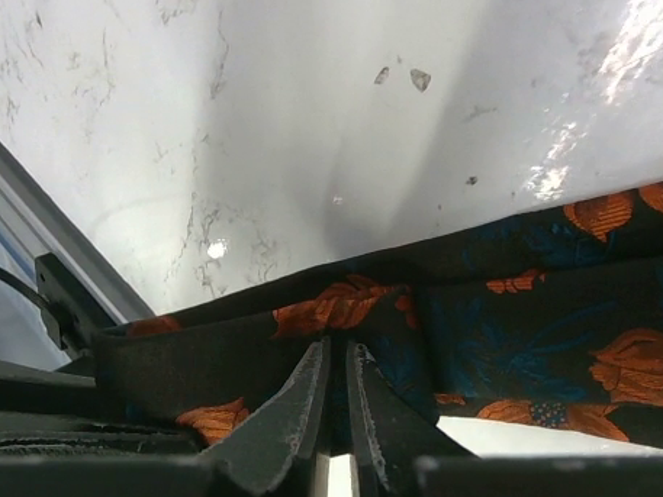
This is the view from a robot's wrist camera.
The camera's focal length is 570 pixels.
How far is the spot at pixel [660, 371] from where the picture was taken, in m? around 0.105 meters
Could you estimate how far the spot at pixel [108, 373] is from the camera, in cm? around 14.6 centimeters
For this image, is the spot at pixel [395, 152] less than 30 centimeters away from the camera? yep
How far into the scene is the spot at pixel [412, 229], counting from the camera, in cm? around 15.7 centimeters
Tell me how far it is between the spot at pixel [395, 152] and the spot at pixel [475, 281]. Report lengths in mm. around 41 millimeters
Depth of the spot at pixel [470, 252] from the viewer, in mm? around 137 millimeters
